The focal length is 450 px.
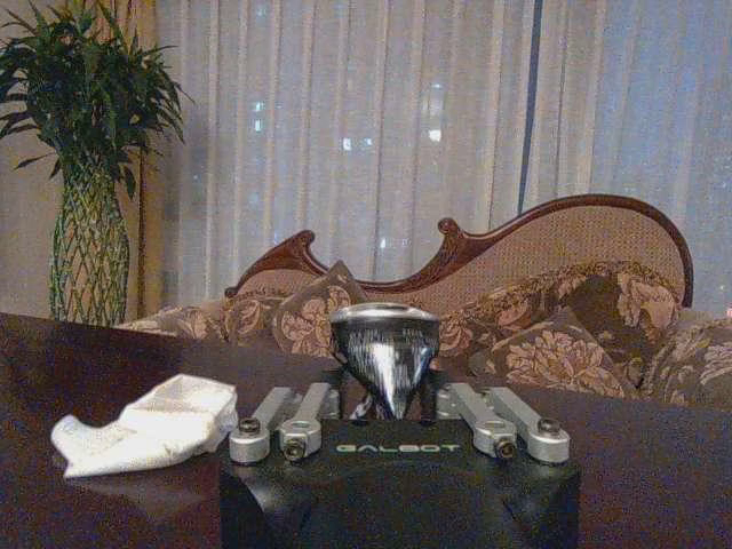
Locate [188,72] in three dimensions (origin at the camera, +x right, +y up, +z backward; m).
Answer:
(-0.995, 1.178, -2.553)

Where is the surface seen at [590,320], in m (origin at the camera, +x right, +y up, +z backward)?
(0.667, -0.127, -1.292)

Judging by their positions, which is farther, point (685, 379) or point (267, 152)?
point (267, 152)

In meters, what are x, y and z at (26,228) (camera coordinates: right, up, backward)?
(-1.889, 0.277, -2.501)

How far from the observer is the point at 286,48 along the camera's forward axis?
2392 millimetres

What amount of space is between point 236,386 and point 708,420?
1.312 ft

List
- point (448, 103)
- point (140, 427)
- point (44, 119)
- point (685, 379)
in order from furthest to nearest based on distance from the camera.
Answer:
1. point (448, 103)
2. point (44, 119)
3. point (685, 379)
4. point (140, 427)

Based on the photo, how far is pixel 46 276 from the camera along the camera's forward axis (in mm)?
2629

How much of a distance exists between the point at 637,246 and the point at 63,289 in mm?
2261

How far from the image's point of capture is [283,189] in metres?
2.481

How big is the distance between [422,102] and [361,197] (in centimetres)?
56.3

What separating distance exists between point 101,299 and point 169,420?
6.491ft

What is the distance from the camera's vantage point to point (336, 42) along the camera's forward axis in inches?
91.26

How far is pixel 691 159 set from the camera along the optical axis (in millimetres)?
1995

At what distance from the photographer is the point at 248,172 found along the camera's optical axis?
8.273 ft

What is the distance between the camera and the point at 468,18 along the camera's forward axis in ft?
7.047

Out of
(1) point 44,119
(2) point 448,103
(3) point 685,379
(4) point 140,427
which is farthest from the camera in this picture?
(2) point 448,103

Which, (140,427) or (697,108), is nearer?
(140,427)

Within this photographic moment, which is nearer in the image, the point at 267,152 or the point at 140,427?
the point at 140,427

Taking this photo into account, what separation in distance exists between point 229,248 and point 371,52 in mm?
1321

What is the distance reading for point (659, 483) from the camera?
26.9cm

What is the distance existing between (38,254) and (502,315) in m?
2.622

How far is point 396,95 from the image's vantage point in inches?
89.25
